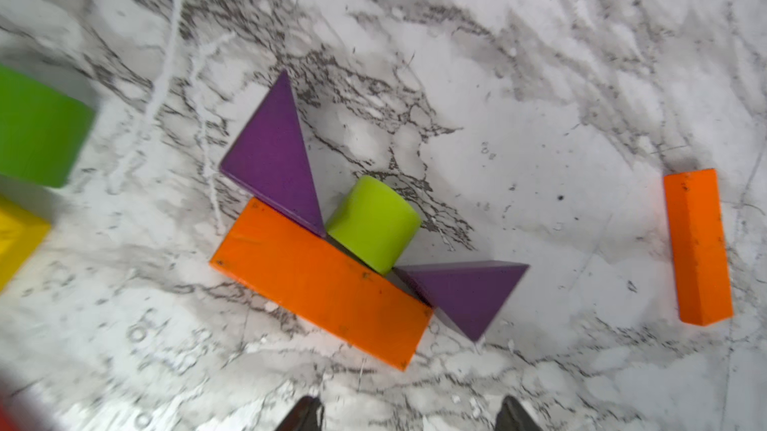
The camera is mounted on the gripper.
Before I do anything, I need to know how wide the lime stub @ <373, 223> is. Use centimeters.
Best guess: 3.3cm.
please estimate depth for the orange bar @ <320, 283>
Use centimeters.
The camera is 13.8cm from the orange bar @ <320, 283>.
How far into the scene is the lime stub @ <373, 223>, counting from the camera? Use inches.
The camera is 5.6in from the lime stub @ <373, 223>.
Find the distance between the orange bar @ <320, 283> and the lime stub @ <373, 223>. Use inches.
About 1.2in apart.
